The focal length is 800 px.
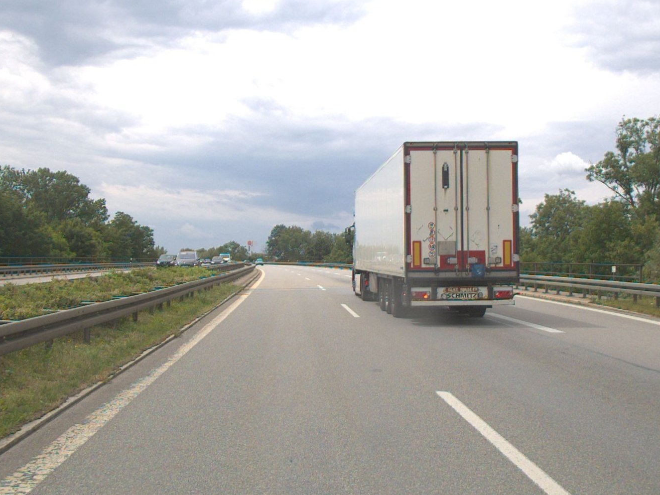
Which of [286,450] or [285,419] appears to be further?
[285,419]

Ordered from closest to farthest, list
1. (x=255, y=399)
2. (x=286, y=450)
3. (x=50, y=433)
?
(x=286, y=450) → (x=50, y=433) → (x=255, y=399)

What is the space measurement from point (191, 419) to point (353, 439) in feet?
5.97

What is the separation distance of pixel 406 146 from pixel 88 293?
726 cm

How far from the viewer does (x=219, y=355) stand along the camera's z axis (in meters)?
13.5

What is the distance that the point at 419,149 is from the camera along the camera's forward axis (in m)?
17.1

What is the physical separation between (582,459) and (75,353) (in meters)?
7.61

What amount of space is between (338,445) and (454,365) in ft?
18.2

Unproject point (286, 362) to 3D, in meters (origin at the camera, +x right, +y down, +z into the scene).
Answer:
(-0.68, 1.71, 12.48)

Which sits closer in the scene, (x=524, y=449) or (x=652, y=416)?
(x=524, y=449)

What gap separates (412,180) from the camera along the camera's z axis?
1731 centimetres

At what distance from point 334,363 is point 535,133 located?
7.63 m

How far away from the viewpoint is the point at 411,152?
683 inches

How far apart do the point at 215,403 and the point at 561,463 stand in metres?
4.01

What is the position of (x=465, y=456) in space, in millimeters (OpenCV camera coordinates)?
(1095, 1616, 6524)

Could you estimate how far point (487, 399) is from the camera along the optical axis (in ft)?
30.7

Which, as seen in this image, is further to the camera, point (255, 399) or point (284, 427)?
point (255, 399)

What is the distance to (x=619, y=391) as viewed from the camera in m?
9.72

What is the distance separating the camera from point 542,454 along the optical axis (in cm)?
664

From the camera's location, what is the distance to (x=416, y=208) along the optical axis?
56.0 ft

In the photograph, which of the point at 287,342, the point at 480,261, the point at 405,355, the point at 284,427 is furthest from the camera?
the point at 480,261

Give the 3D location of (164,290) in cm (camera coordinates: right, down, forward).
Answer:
(-415, 102, 1998)

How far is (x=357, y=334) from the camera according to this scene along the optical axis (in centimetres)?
1711
